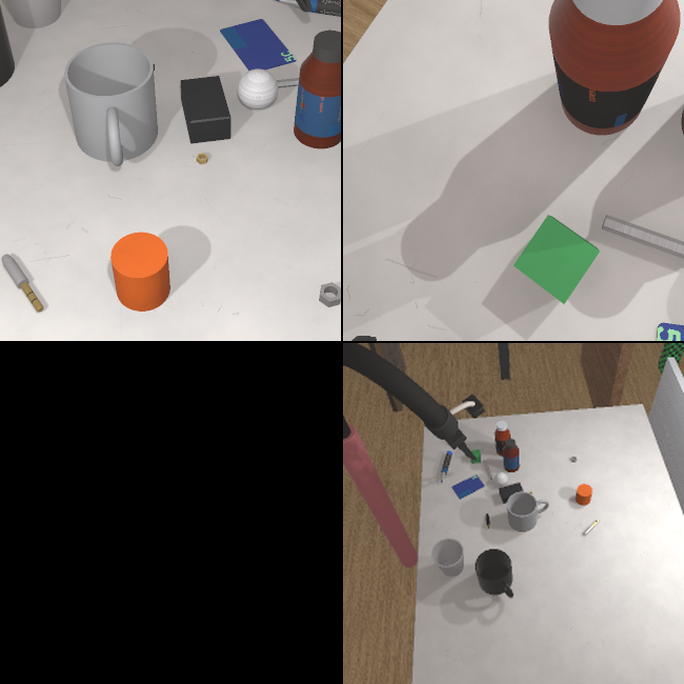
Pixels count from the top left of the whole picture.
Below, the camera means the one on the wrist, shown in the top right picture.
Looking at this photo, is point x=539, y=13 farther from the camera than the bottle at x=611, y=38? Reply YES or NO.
YES.
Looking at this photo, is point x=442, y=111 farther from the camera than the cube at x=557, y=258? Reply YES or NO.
YES.
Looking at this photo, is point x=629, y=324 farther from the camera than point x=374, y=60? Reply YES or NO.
NO.
